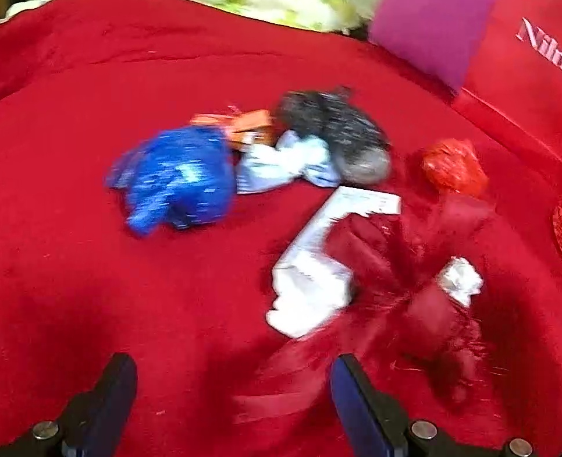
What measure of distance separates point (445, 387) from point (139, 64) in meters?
0.501

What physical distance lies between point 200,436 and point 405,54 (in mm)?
721

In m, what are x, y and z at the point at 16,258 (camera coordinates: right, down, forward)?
(-0.181, 0.016, 0.197)

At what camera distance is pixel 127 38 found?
481 mm

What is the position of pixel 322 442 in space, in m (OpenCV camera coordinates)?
(0.025, 0.109, 0.160)

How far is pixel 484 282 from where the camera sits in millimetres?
254

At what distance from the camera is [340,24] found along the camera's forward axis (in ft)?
2.660

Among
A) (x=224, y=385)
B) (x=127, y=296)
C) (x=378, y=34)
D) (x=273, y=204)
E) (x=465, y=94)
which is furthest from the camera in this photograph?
(x=378, y=34)

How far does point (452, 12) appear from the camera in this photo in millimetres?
490

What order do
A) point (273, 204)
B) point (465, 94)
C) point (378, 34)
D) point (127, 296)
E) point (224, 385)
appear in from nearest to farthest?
point (224, 385) → point (127, 296) → point (273, 204) → point (465, 94) → point (378, 34)

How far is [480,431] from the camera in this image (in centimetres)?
17.3

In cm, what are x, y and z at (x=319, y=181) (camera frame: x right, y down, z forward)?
(3.0, -3.7, 27.8)

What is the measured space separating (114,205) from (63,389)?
14.0cm

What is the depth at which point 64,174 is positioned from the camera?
0.260 meters

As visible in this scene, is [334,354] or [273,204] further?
[273,204]

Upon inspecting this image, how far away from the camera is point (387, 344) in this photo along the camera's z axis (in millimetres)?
192

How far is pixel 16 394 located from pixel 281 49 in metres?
0.563

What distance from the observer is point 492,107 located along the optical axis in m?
0.433

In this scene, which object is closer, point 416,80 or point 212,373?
point 212,373

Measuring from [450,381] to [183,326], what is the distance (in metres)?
0.164

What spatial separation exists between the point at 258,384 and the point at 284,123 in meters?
0.198

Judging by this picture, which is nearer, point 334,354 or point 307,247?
point 334,354

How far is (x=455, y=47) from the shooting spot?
50.8 centimetres
